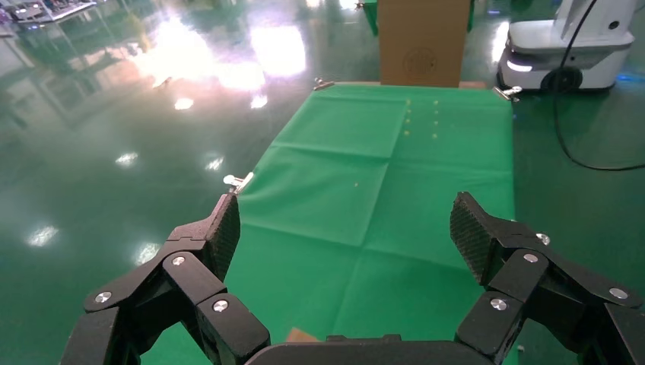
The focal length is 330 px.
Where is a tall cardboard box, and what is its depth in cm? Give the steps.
Location: (424, 42)
Opposite edges: (379, 43), (464, 43)
Apparent size = 464 - 379 = 85 px
Real size ≈ 34.2 cm
Distance = focal length × real size / apparent size = 330 × 34.2 / 85 = 132.8 cm
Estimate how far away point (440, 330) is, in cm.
48.7
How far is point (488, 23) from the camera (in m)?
2.629
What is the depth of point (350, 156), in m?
0.762
